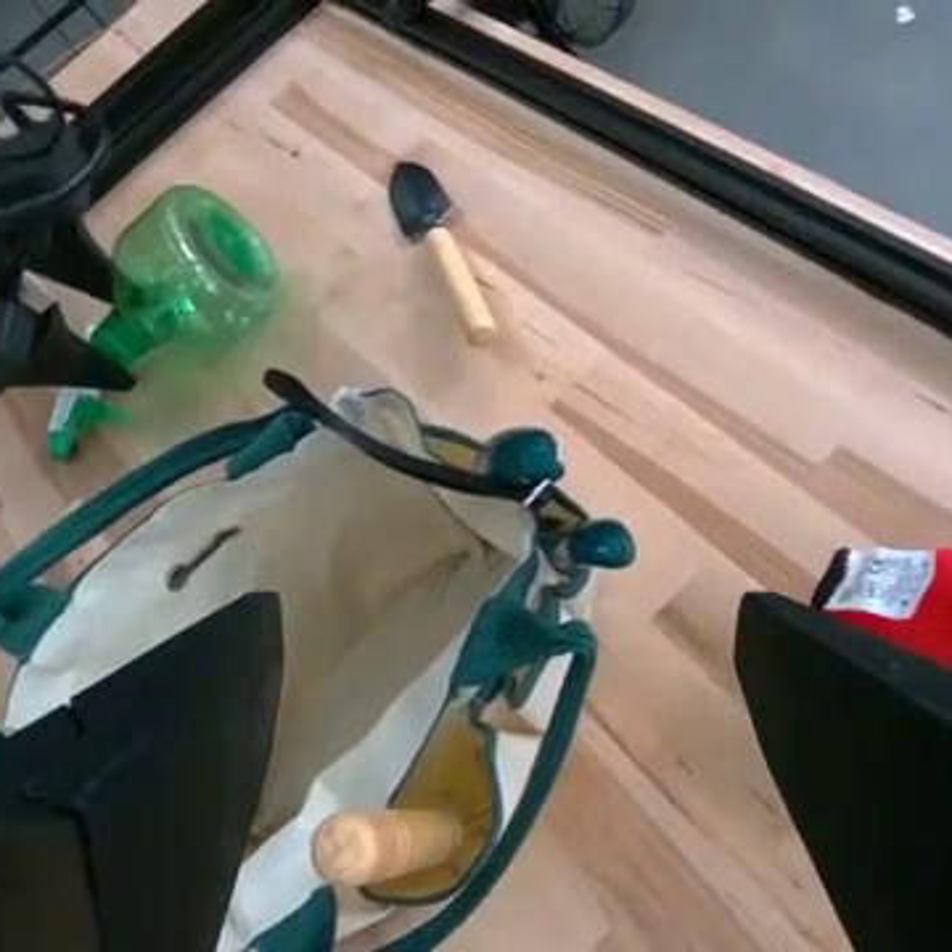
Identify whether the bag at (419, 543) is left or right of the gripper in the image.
left
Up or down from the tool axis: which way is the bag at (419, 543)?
down
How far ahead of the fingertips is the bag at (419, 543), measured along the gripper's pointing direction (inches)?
9.8
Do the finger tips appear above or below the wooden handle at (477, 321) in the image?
below
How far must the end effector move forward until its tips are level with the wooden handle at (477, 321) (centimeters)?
33.8
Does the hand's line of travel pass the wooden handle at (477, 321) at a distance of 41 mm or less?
yes
